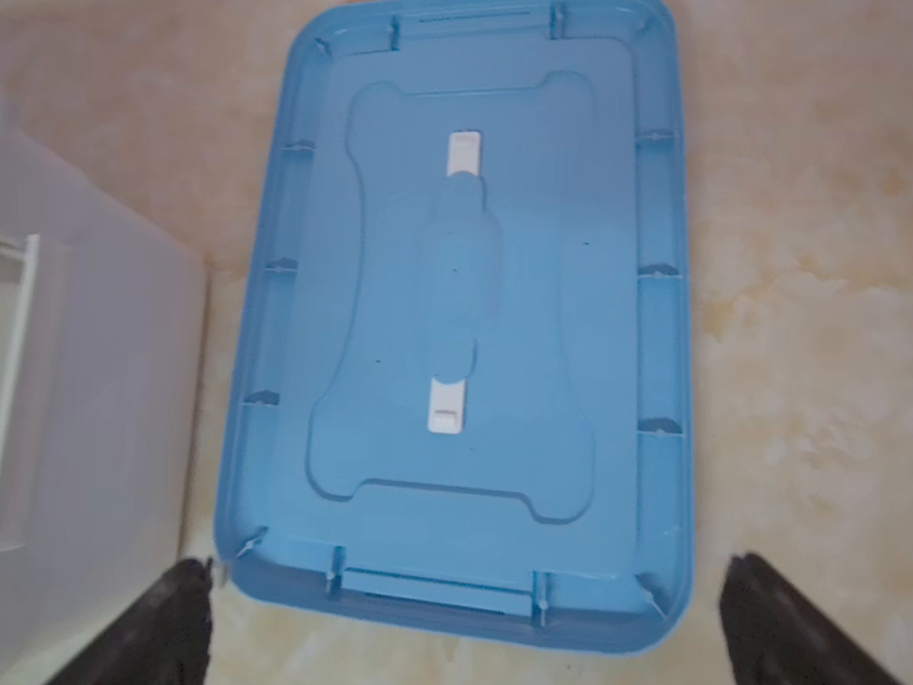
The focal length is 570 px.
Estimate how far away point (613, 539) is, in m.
0.273
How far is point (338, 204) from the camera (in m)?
0.349
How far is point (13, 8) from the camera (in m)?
0.461
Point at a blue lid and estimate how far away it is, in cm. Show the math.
Position in the image: (455, 483)
Opposite edges: (243, 318), (687, 318)
Size in the image = 687 - 243 = 444 px
Real size ≈ 25.1 cm
Distance from the camera = focal length · real size / size in the image = 570 · 25.1 / 444 = 32.2 cm
